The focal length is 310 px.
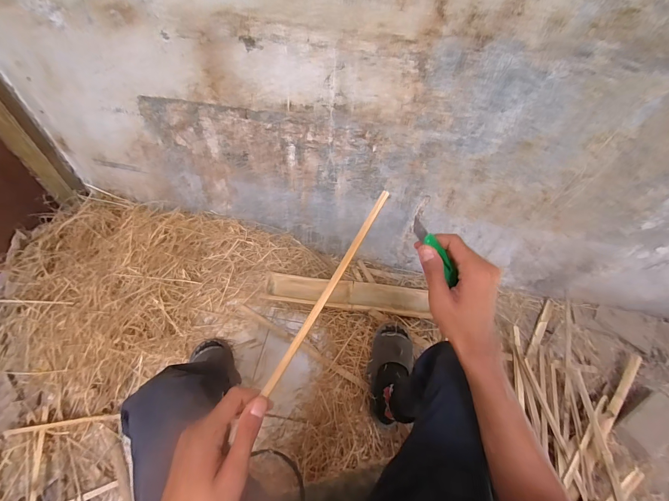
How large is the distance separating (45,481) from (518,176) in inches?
56.34

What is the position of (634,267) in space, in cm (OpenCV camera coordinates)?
(97.5, 5.6, 100.2)

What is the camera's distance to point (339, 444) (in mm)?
831

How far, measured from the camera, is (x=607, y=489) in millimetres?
796

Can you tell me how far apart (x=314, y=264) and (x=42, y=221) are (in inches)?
38.92

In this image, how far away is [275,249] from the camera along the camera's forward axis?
1.16 metres

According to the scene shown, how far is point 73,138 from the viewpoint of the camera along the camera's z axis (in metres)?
0.99

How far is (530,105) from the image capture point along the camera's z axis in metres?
0.69

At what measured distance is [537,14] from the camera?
57.1 centimetres

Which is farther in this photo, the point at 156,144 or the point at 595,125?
the point at 156,144

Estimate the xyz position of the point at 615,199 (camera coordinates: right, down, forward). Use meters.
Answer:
(0.762, -0.139, 0.835)

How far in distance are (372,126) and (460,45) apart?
25.2cm

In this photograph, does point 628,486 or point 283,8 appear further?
point 628,486

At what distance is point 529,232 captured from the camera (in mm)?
962

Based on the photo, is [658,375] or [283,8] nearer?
[283,8]

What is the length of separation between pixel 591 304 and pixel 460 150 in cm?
85.5

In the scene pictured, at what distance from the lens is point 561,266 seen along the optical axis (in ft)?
3.45

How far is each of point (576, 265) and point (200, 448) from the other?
1.21m

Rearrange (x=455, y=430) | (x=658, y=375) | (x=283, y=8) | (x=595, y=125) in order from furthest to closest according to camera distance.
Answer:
(x=658, y=375) → (x=595, y=125) → (x=283, y=8) → (x=455, y=430)

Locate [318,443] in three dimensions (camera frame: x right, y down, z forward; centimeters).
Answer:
(-4.3, 52.0, 83.0)

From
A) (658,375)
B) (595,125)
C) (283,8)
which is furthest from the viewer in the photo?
(658,375)

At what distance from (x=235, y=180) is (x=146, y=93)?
0.32 metres

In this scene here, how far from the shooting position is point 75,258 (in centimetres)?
109.7
